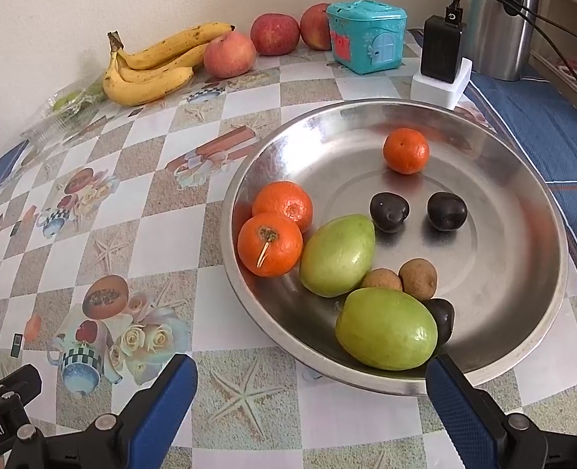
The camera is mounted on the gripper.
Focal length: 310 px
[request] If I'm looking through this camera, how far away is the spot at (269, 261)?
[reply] 161 millimetres
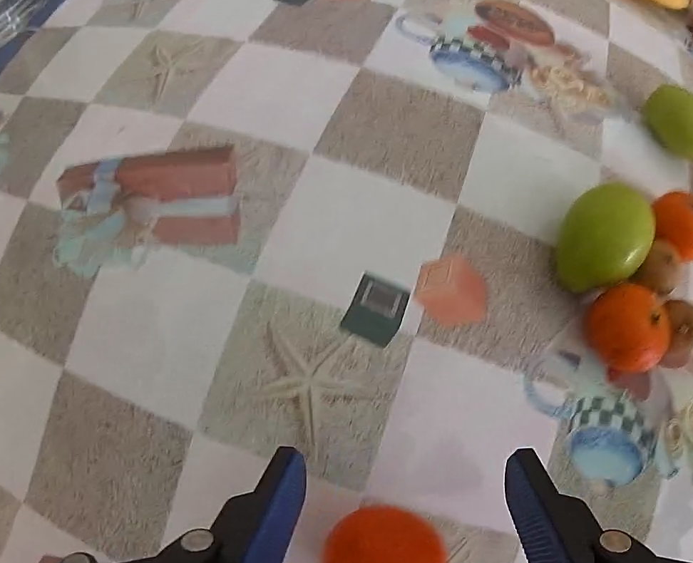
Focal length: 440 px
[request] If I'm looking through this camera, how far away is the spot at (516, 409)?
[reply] 154 millimetres
